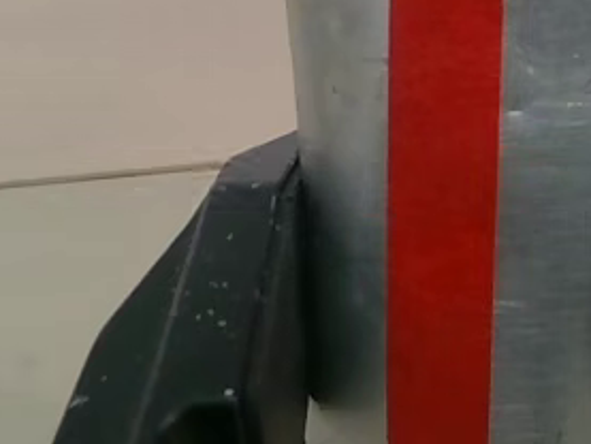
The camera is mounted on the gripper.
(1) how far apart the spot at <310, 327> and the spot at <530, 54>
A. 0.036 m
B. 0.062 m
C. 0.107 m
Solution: A. 0.036 m
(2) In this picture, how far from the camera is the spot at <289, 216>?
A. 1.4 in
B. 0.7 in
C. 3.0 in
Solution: C. 3.0 in
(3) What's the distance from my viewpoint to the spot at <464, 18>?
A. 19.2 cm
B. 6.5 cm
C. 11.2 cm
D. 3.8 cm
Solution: B. 6.5 cm
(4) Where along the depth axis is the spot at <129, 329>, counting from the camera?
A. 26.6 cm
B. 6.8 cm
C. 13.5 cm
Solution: B. 6.8 cm
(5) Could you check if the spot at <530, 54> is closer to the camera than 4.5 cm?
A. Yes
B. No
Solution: B. No
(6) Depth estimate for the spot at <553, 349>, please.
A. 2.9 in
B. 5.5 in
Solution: A. 2.9 in
